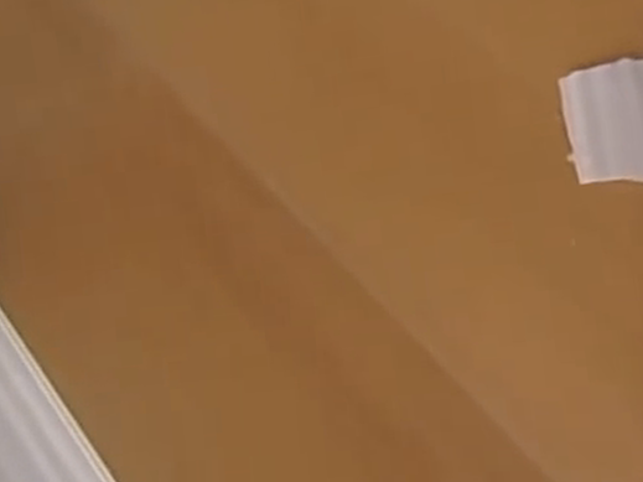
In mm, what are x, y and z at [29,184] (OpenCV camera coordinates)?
(-175, -34, 546)

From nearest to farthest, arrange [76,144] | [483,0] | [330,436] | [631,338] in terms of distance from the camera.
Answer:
[330,436]
[76,144]
[631,338]
[483,0]

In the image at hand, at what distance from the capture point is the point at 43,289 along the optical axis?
0.527m

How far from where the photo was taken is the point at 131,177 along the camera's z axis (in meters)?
0.563

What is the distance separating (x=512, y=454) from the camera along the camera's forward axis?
0.507m

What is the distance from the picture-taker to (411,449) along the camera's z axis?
51.1 cm

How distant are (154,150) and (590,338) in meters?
0.309

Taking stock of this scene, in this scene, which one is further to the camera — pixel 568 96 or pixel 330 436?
pixel 568 96

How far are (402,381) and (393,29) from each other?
293mm

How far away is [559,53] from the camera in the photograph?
701mm

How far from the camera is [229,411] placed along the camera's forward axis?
52.1 cm

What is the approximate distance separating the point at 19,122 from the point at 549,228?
37.0cm

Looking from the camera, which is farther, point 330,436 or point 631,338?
point 631,338

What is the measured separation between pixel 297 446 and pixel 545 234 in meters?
0.264

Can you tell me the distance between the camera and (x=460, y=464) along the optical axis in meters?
0.503

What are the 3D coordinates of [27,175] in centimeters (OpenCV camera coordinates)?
(-17.7, -4.0, 54.8)

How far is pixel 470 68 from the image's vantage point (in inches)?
27.94

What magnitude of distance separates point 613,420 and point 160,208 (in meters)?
0.308

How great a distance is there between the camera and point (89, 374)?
518mm

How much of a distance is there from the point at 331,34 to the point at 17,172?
270mm

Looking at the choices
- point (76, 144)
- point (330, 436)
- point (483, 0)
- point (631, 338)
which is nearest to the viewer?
point (330, 436)

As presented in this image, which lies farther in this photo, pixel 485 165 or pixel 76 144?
pixel 485 165

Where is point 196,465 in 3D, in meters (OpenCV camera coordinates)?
(-0.068, 0.121, 0.504)
